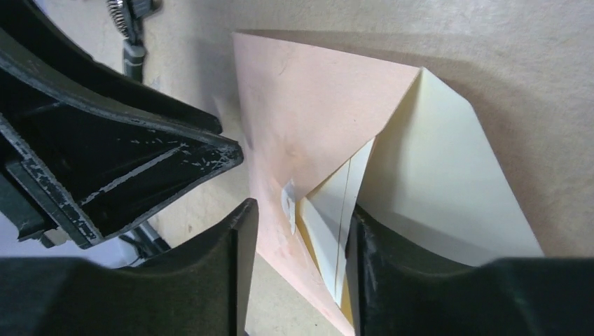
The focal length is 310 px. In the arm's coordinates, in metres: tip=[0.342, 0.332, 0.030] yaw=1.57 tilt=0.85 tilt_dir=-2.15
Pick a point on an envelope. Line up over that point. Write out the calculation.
Envelope: at (309, 119)
Where the gripper would land: (310, 219)
Error right in the image: about -0.007 m
Error up in the image: about 0.048 m
Image right, in the arm's axes = (cos(yaw), sin(yaw)) = (cos(1.57), sin(1.57)) = (0.001, 1.000)
Image up, in the arm's axes = (-sin(yaw), cos(yaw)) = (-1.000, 0.001)
Move = error right * image right + error up * image up = -0.007 * (0.001, 1.000) + 0.048 * (-1.000, 0.001) = (-0.048, -0.007) m
Goal = tip + move = (0.342, 0.332) + (-0.048, -0.007) = (0.294, 0.325) m
Distance to move = sqrt((-0.048)^2 + (-0.007)^2) = 0.049 m
Lined up already (within 0.02 m)? 0.049 >= 0.02, so no
